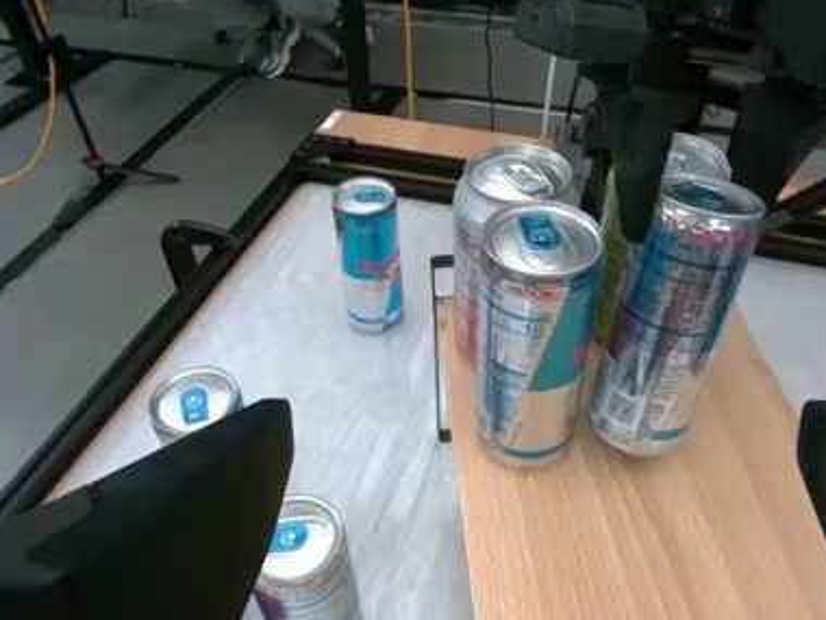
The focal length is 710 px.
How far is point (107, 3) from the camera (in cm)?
345.3
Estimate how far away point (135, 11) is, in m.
3.373
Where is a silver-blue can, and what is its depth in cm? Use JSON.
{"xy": [366, 196], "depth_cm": 57.6}
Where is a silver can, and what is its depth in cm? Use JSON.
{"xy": [307, 592], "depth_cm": 34.5}
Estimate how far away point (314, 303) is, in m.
0.677
